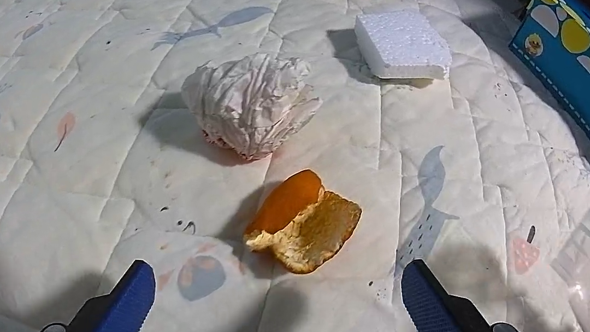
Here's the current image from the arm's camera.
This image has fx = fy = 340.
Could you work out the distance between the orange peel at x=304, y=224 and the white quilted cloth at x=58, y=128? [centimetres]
16.1 cm
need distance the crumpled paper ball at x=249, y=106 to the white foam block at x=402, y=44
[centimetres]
13.6 cm
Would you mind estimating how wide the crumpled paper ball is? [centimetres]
6.2 cm
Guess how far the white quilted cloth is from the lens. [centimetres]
18.0 cm
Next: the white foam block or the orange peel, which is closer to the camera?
the orange peel
